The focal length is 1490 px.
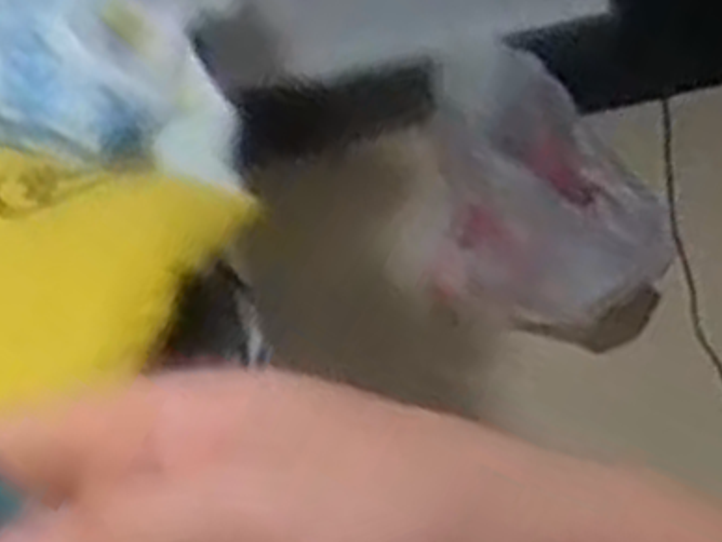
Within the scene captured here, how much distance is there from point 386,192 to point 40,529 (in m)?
1.537

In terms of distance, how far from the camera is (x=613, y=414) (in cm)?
143.0

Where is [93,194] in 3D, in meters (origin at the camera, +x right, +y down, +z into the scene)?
(-0.131, -0.037, 0.735)

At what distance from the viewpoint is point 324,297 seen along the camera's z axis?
6.615ft

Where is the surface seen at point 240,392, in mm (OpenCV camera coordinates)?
(-26, 27, 325)

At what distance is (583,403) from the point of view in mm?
1431

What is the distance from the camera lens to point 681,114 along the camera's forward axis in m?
1.654

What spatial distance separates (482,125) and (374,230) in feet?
1.690

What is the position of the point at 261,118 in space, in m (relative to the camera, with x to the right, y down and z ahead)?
(-0.119, -0.183, 1.806)

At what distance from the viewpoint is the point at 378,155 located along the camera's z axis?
70.42 inches

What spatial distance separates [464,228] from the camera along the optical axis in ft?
4.869

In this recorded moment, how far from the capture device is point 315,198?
73.94 inches

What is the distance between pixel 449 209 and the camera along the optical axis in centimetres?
151.2

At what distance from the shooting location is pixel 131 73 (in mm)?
841

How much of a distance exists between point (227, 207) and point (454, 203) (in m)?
0.761

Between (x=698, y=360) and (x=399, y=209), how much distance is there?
567 mm
